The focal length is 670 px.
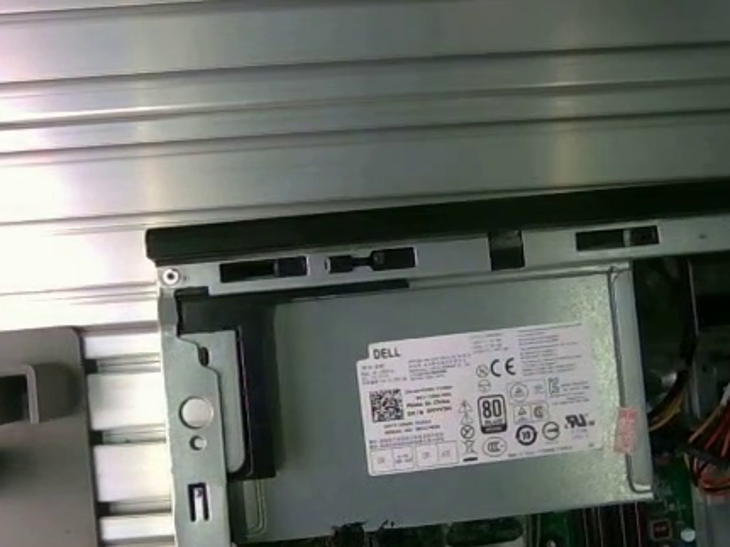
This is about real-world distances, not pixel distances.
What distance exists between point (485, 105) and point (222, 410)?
26.0 cm

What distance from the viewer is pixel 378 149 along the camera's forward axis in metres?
0.381

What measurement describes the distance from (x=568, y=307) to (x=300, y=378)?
0.294 feet

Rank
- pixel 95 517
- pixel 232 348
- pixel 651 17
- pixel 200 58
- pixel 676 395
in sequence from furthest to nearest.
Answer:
pixel 651 17
pixel 200 58
pixel 95 517
pixel 676 395
pixel 232 348

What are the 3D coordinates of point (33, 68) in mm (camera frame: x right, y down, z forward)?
(-186, -115, 370)

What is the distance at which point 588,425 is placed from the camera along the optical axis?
0.219 m

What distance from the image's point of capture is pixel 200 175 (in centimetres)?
37.2

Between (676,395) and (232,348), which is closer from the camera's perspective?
(232,348)

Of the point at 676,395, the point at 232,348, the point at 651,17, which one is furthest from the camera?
the point at 651,17

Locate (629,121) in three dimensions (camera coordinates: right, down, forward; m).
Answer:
(0.150, -0.086, 0.395)

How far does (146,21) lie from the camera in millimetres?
378

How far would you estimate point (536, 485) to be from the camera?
21.5 centimetres

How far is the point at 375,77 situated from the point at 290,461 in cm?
24.7

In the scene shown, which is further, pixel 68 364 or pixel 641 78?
pixel 641 78

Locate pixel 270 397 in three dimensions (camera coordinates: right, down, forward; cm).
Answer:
(-3.0, 3.9, 20.7)

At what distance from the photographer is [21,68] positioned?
1.213 ft

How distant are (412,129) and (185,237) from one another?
211 millimetres

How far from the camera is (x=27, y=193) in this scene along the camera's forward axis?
0.363m

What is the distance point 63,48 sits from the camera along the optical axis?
0.373 meters

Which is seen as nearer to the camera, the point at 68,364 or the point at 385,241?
the point at 385,241

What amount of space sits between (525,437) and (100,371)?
241mm

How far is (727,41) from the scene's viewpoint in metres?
0.406

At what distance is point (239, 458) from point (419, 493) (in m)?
0.059
